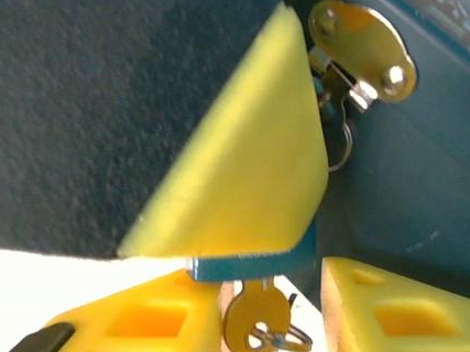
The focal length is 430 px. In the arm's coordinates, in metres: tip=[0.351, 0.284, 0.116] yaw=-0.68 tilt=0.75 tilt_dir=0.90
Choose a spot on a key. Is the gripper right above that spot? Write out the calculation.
Key: pixel (251, 320)
Where the gripper would land: (277, 277)
Error right in the image: about -0.004 m
Error up in the image: about -0.007 m
Image right, in the arm's axes = (cos(yaw), sin(yaw)) = (cos(-0.68), sin(-0.68)) = (0.778, -0.629)
Image up, in the arm's axes = (-sin(yaw), cos(yaw)) = (0.629, 0.778)
Move = error right * image right + error up * image up = -0.004 * (0.778, -0.629) + (-0.007) * (0.629, 0.778) = (-0.008, -0.003) m
New position = tip + move = (0.351, 0.284) + (-0.008, -0.003) = (0.343, 0.281) m
Length of the move = sqrt((-0.008)^2 + (-0.003)^2) = 0.009 m
Lined up (within 0.02 m)? 0.009 < 0.02, so yes
